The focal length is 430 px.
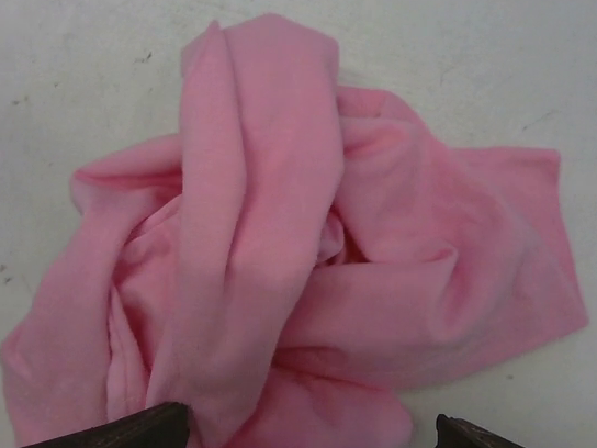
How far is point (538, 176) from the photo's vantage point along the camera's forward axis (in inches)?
9.04

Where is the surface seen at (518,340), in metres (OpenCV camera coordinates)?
(0.110, 0.059, 0.214)

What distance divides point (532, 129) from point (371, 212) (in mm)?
121

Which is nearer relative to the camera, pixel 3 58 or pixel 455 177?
pixel 455 177

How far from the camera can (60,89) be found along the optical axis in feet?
0.843

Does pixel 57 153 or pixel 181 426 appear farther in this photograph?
pixel 57 153

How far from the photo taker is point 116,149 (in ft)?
0.813

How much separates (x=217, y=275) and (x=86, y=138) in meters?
0.164

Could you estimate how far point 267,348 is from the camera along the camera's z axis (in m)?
0.146

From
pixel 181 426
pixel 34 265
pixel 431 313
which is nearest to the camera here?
pixel 181 426

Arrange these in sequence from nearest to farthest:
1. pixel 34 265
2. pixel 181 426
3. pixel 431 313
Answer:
pixel 181 426 → pixel 431 313 → pixel 34 265

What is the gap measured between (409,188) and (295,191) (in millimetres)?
75

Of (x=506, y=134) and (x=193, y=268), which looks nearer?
(x=193, y=268)

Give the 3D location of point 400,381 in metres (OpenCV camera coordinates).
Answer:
(0.049, 0.076, 0.209)

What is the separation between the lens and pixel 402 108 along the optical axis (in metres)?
0.238

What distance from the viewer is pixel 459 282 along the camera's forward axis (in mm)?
196

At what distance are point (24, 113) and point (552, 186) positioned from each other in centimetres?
30.4

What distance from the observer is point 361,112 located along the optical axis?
9.06 inches

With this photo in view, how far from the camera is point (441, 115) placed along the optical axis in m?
0.246

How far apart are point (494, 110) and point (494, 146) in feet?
0.075

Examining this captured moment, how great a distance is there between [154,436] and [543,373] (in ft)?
0.638

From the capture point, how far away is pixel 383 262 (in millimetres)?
195

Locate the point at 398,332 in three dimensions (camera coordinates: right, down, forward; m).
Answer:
(0.044, 0.047, 0.189)
